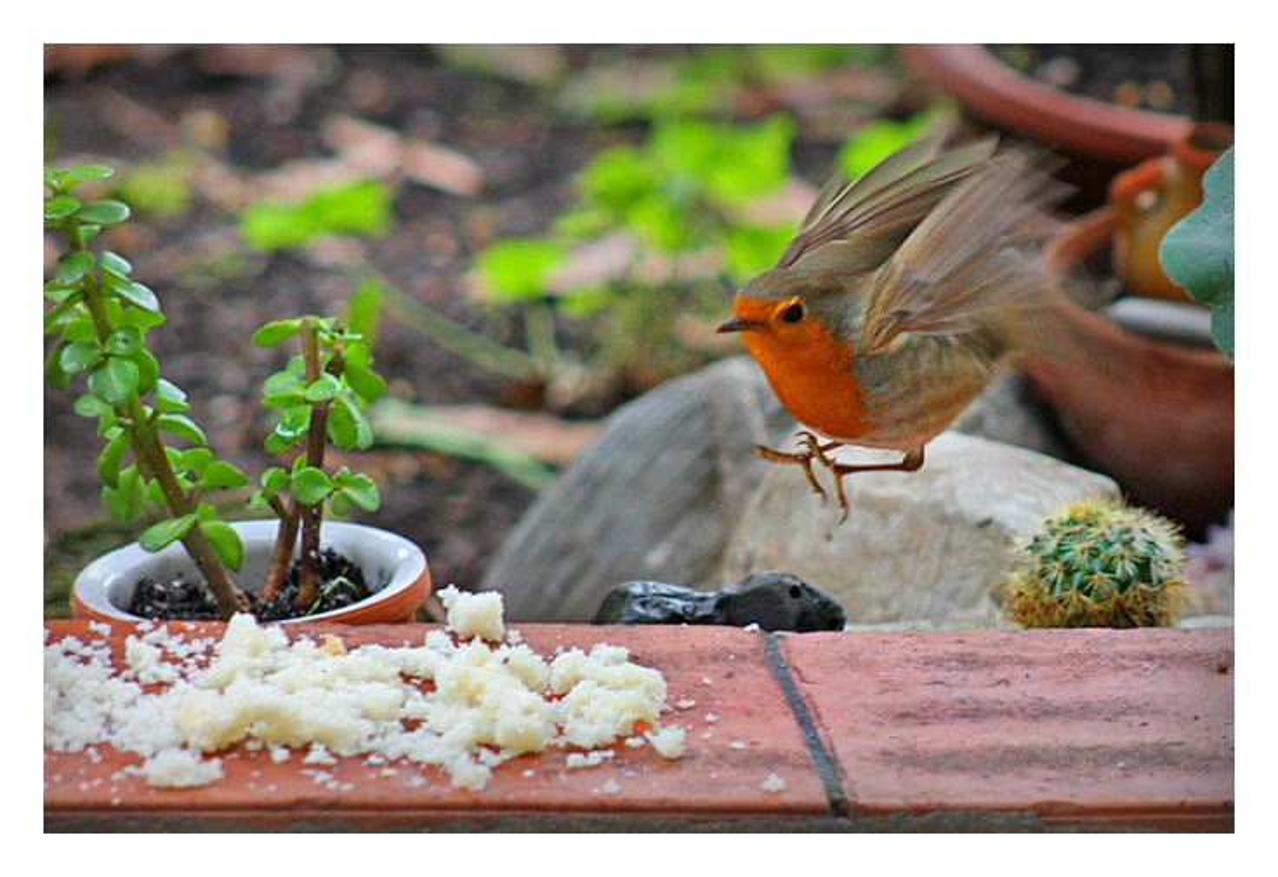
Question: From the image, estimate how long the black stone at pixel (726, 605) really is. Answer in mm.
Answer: 84 mm

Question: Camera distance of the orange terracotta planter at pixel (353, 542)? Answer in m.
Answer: 0.649 m

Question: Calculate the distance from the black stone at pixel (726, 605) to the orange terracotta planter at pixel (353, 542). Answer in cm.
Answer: 13.4 cm

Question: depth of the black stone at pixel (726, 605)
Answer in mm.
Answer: 634 mm

